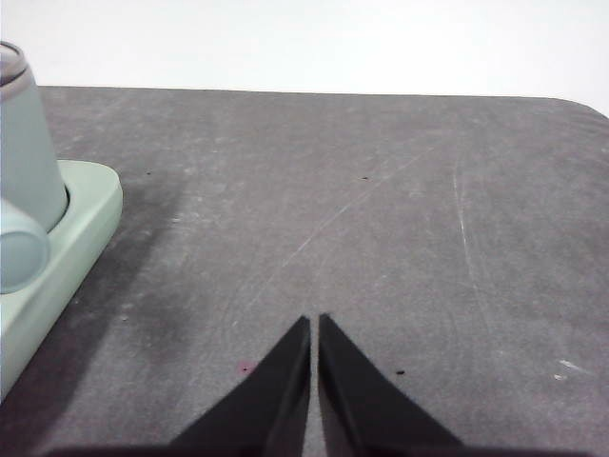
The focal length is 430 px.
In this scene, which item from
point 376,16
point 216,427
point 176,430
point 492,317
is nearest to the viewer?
point 216,427

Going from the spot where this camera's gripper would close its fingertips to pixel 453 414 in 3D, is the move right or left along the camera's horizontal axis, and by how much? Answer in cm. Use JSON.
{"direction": "right", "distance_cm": 7.5}

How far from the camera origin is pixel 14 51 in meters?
0.255

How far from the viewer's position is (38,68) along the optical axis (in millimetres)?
679

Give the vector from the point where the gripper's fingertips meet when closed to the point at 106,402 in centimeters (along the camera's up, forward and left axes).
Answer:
(-6.4, 10.7, 11.1)

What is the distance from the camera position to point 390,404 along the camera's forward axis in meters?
0.077

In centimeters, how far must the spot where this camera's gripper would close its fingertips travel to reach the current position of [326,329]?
1.4

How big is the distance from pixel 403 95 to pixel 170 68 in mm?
376

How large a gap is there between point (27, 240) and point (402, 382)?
7.83 inches

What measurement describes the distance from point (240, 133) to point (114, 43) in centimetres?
29.1

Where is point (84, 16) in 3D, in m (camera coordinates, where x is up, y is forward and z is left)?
(0.315, 0.642, 0.340)

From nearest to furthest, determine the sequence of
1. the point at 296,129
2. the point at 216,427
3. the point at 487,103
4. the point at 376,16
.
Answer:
the point at 216,427 → the point at 296,129 → the point at 376,16 → the point at 487,103

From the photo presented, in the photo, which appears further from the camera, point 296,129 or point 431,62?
point 431,62

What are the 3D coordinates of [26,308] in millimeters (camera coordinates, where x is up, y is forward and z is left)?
(-41, 214, 142)

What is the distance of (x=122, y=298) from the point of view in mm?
295

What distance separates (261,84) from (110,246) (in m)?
0.435

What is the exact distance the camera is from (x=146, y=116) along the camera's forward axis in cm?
58.5

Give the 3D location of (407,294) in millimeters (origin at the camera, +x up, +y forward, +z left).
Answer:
(-49, 309, -69)

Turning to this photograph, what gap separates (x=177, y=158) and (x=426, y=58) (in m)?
0.425

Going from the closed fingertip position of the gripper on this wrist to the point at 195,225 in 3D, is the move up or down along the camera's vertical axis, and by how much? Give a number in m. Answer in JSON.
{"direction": "up", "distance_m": 0.031}

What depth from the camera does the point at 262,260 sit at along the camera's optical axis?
0.335m

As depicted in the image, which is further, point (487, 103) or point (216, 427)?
point (487, 103)

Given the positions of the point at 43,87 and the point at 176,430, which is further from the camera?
the point at 43,87

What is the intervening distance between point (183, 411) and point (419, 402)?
127mm

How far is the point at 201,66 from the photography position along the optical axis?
2.227 feet

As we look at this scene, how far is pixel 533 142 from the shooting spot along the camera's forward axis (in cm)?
55.4

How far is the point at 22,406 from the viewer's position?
8.90 inches
